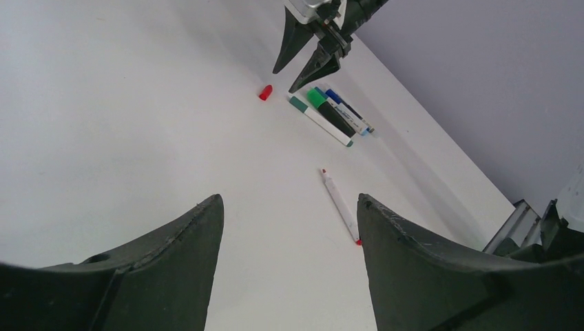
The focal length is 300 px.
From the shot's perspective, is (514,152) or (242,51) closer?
(242,51)

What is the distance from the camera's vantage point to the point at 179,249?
91mm

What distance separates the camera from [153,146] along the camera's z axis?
1.015 ft

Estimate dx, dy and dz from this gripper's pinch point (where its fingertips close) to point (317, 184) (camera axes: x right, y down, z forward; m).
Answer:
(0.033, 0.006, 0.243)

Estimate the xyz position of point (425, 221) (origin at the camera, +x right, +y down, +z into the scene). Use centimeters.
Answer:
(20.5, 8.5, 45.7)

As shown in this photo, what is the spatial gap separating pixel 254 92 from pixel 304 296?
29.7 cm

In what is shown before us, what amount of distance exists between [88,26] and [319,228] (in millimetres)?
382

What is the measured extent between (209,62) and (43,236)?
12.25 inches

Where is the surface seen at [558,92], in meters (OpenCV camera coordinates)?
(0.544, -0.153, 0.603)

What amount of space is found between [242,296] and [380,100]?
0.522 meters

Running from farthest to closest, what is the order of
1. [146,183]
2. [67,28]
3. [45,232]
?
[67,28]
[146,183]
[45,232]

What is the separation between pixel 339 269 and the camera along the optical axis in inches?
12.80

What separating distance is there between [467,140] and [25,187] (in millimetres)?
826

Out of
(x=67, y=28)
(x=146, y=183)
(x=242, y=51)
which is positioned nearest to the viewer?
(x=146, y=183)

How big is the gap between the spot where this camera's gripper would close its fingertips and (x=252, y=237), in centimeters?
16.4

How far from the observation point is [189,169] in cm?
31.3

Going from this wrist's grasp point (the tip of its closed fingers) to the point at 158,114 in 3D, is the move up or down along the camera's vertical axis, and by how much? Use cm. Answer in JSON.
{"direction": "up", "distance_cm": 7.7}

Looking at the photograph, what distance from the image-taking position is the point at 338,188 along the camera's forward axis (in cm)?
40.6

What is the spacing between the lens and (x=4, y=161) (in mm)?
236

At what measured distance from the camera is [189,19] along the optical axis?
487 mm

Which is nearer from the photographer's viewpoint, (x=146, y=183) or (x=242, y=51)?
(x=146, y=183)

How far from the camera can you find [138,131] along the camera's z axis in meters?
0.311

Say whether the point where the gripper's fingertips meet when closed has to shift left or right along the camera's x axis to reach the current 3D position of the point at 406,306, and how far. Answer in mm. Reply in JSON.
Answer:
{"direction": "right", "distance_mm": 34}

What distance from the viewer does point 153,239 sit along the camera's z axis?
91 millimetres

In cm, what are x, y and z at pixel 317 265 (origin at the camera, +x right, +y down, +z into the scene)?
(2.6, 10.6, 31.6)

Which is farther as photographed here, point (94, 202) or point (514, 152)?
point (514, 152)

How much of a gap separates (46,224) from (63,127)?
0.325 ft
